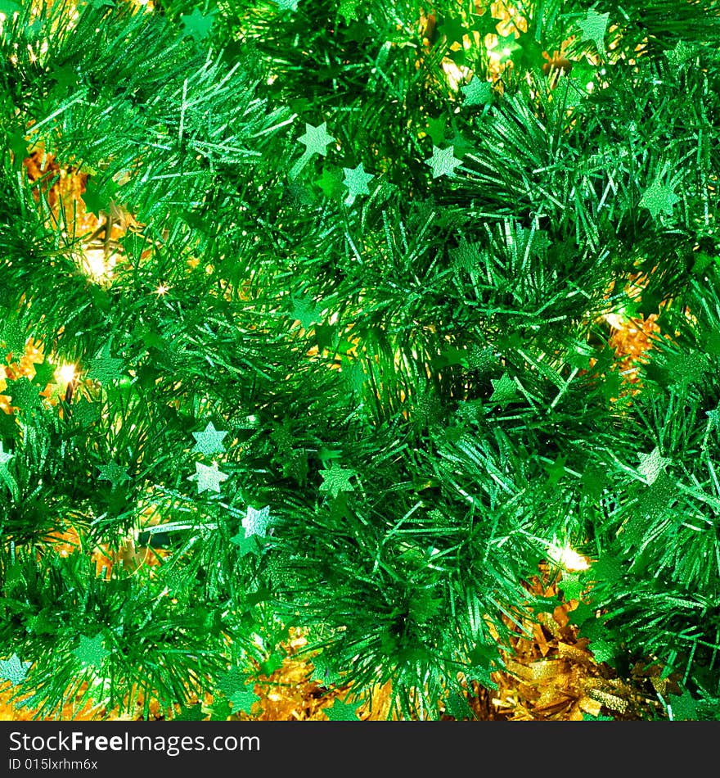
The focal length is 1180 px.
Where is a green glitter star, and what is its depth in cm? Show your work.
Position in the image: (312, 146)
Opposite edges: (290, 179), (326, 122)
Apparent span = sqrt((326 - 290)^2 + (179 - 122)^2) = 67 px
Physical span: about 2.4 cm
Distance from the camera = focal length * physical span / apparent span = 1180 * 2.4 / 67 = 42.3 cm
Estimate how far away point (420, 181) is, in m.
0.445
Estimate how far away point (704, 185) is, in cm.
42.4
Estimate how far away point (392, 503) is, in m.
0.424
